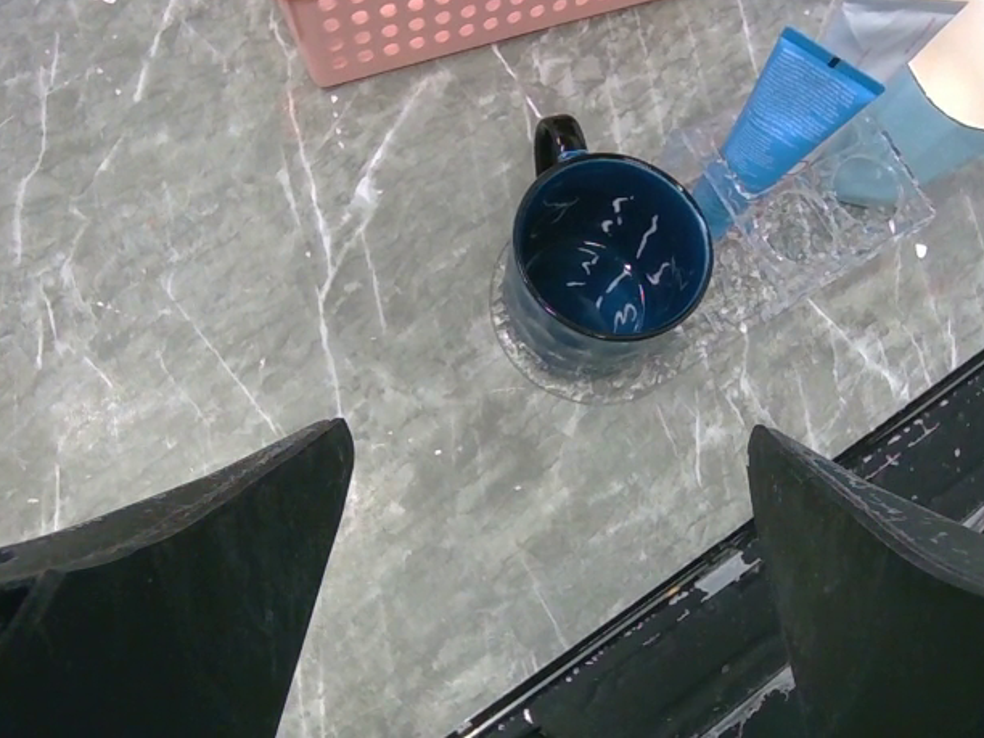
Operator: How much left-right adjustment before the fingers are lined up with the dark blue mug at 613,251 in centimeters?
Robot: right by 2.4cm
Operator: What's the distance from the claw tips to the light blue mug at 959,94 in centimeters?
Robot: around 35.6cm
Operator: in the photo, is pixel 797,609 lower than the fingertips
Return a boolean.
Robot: true
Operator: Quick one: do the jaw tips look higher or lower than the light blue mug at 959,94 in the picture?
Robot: lower
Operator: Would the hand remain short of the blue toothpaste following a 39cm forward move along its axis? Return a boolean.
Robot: false
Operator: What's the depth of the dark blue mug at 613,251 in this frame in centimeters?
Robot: around 37.0cm
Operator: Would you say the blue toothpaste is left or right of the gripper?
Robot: right
